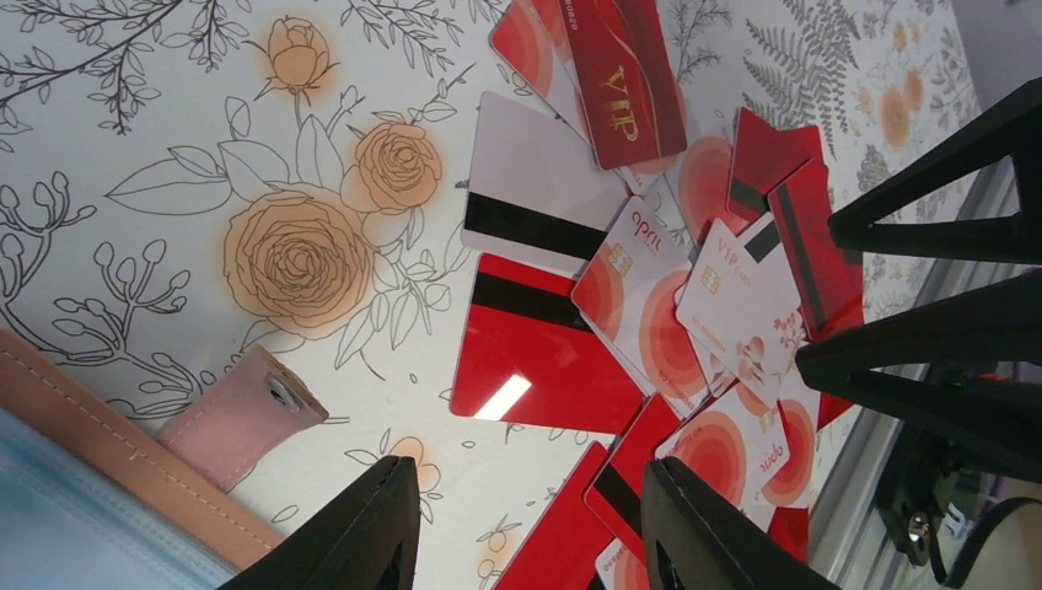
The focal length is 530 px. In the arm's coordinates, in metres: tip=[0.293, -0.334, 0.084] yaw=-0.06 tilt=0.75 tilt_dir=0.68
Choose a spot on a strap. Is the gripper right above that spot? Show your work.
Strap: pixel (993, 521)
Spot straight below the gripper: (388, 419)
Gap right in the picture ≈ 0.422 m
Gap up in the picture ≈ -0.115 m
Picture right, in the arm's axes = (cos(yaw), sin(yaw)) = (cos(-0.06), sin(-0.06)) = (0.998, -0.060)
Picture up, in the arm's axes = (-sin(yaw), cos(yaw)) = (0.060, 0.998)
Move = gap right × picture right + gap up × picture up = 0.422 × (0.998, -0.060) + (-0.115) × (0.060, 0.998) = (0.414, -0.140) m
Target = tip + move = (0.293, -0.334) + (0.414, -0.140) = (0.707, -0.474) m
Length of the move = √(0.414² + (-0.140)²) = 0.437 m
Lined up (within 0.02 m)? 0.437 ≥ 0.02, so no
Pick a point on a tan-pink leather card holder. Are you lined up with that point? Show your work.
Tan-pink leather card holder: pixel (44, 398)
Spot straight below the gripper: (388, 419)
Gap right in the picture ≈ -0.077 m
Gap up in the picture ≈ 0.014 m
Picture right, in the arm's axes = (cos(yaw), sin(yaw)) = (cos(-0.06), sin(-0.06)) = (0.998, -0.060)
Picture up, in the arm's axes = (-sin(yaw), cos(yaw)) = (0.060, 0.998)
Move = gap right × picture right + gap up × picture up = -0.077 × (0.998, -0.060) + 0.014 × (0.060, 0.998) = (-0.076, 0.019) m
Target = tip + move = (0.293, -0.334) + (-0.076, 0.019) = (0.217, -0.315) m
Length of the move = √((-0.076)² + 0.019²) = 0.078 m
Lined up (within 0.02 m)? 0.078 ≥ 0.02, so no
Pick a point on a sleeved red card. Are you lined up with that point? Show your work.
Sleeved red card: pixel (627, 82)
Spot straight below the gripper: (388, 419)
Gap right in the picture ≈ 0.096 m
Gap up in the picture ≈ 0.123 m
Picture right, in the arm's axes = (cos(yaw), sin(yaw)) = (cos(-0.06), sin(-0.06)) = (0.998, -0.060)
Picture up, in the arm's axes = (-sin(yaw), cos(yaw)) = (0.060, 0.998)
Move = gap right × picture right + gap up × picture up = 0.096 × (0.998, -0.060) + 0.123 × (0.060, 0.998) = (0.103, 0.117) m
Target = tip + move = (0.293, -0.334) + (0.103, 0.117) = (0.396, -0.217) m
Length of the move = √(0.103² + 0.117²) = 0.156 m
Lined up (within 0.02 m)? 0.156 ≥ 0.02, so no
